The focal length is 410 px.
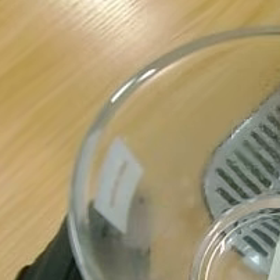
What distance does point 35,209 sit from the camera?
230 millimetres

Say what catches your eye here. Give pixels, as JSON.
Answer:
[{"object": "drip grate", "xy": [250, 150]}, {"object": "glass", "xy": [273, 165]}]

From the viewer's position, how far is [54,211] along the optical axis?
0.227 metres

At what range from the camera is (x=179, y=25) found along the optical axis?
26.0 cm

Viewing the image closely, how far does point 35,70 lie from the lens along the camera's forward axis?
0.268 m

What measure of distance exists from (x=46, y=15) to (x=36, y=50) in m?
0.024

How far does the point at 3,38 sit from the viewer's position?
0.932 feet

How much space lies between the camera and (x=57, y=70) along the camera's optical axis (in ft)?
0.869

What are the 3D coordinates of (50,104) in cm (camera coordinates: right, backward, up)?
(-4.6, -25.6, 1.8)

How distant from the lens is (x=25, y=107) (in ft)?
0.849

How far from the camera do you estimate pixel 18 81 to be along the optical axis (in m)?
0.268

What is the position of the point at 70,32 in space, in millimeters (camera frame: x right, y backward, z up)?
(-37, -275, 60)

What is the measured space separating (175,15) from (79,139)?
0.303ft
